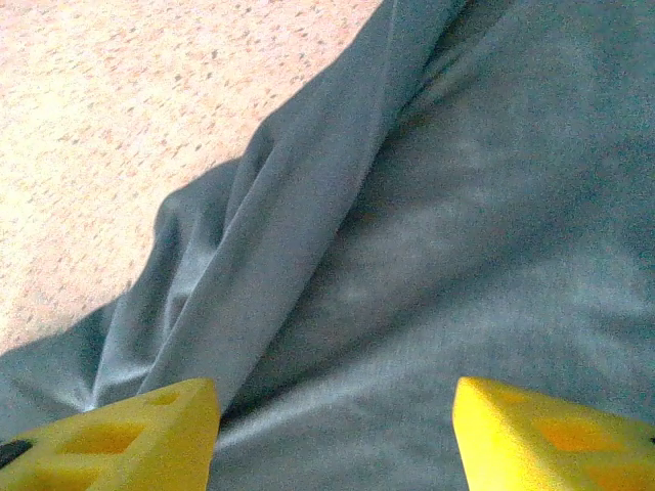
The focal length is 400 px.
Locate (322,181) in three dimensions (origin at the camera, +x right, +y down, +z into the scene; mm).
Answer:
(-3, -29, 172)

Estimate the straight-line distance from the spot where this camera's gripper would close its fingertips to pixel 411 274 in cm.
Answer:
9.1

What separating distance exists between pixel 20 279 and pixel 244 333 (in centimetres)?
19.7

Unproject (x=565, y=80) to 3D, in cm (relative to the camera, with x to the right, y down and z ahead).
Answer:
(9.2, -6.6, 15.5)

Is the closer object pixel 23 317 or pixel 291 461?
pixel 291 461

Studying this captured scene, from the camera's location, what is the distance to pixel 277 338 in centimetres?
19.7

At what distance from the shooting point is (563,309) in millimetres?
151

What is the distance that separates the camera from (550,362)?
0.152 meters

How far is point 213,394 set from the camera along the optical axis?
0.092 m

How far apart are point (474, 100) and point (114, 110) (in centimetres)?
21.2

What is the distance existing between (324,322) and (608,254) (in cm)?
11.8

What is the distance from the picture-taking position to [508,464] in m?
0.066

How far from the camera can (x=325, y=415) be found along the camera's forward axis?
0.185 m

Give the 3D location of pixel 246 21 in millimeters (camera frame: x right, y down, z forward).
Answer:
(-44, -122, 213)

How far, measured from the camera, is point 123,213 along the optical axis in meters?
0.241

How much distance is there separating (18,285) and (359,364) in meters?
0.251

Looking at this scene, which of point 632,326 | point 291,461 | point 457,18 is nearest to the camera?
point 632,326

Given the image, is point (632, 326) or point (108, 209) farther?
point (108, 209)

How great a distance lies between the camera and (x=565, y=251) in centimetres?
15.2

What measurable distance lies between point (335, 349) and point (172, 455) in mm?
120

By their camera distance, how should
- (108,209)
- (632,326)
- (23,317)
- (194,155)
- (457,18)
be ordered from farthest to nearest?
(23,317)
(108,209)
(194,155)
(457,18)
(632,326)

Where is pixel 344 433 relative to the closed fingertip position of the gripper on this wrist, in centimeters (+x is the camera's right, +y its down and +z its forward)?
(0.6, 4.9, 8.8)

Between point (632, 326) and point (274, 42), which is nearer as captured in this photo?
point (632, 326)

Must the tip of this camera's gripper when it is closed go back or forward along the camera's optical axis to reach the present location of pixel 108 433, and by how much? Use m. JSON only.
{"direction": "back", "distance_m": 0.021}

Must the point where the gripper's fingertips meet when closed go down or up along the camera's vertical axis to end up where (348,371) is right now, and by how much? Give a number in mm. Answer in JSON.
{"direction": "down", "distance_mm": 21}

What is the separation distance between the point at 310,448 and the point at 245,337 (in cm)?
6.1

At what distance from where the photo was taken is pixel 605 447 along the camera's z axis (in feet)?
0.206
